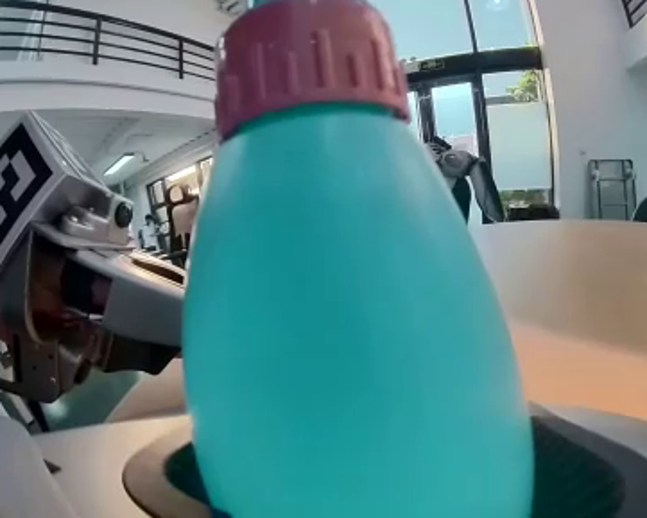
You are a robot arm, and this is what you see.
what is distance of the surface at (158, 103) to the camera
3.08 m

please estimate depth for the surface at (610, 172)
2.09 m

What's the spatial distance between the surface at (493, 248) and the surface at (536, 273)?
0.15 m

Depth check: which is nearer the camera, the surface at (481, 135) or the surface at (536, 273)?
the surface at (536, 273)

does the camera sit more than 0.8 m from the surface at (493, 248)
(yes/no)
no

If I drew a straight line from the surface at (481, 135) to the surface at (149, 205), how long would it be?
8.17 m

